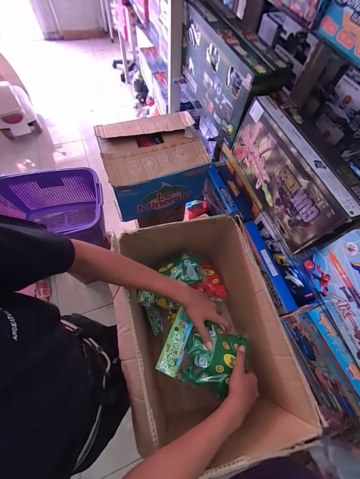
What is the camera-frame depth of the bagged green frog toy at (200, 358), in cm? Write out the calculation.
Opposite edges: (173, 320), (248, 353)
Real size parallel to the image plane ~ 19.2 cm
Size in pixels = sqrt((248 - 173)**2 + (353 - 320)**2) = 82 px
Focal length ~ 210 px
Distance = focal length * real size / size in pixels = 210 * 19.2 / 82 = 49.2 cm
